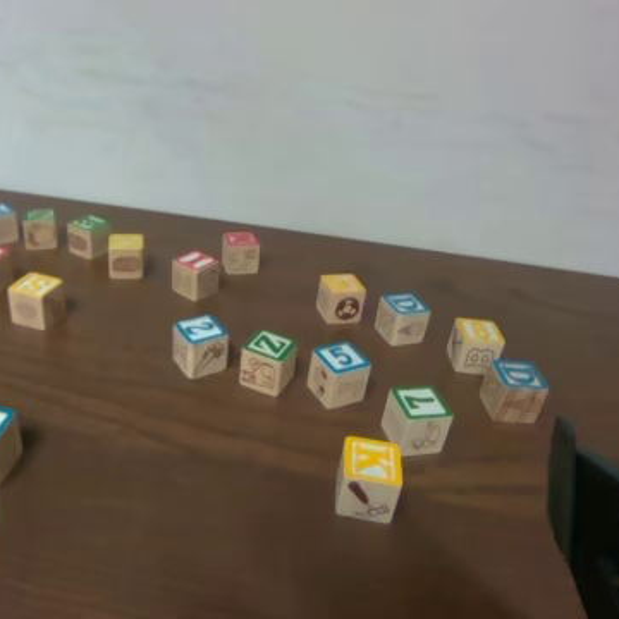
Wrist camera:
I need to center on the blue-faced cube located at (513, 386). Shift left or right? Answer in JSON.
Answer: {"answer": "right"}
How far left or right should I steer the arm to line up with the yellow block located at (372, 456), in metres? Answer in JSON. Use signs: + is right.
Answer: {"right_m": 0.062}
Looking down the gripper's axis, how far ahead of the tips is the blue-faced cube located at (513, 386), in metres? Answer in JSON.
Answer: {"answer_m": 0.238}
